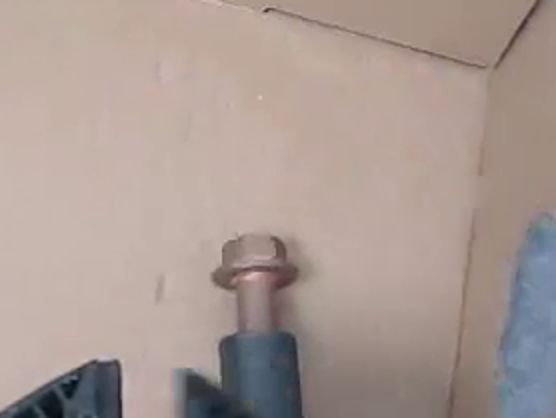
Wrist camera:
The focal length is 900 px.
Camera distance of the surface at <489, 367>? Answer in inches. Roughly is fine. Write numbers in words.

eight inches

Camera distance of the surface at <303, 313>? Answer in inches. Roughly is fine. Write numbers in words.

nine inches

Camera distance of the surface at <161, 181>? Answer in inches. Roughly is fine. Write numbers in words.

nine inches

Camera distance of the surface at <367, 257>? Answer in inches. Roughly is fine. Write numbers in words.

nine inches

Camera distance of the surface at <83, 197>? Answer in inches. Roughly is fine. Write numbers in words.

nine inches

Camera distance of the surface at <325, 293>? Answer in inches. Roughly is fine. Write numbers in words.

nine inches

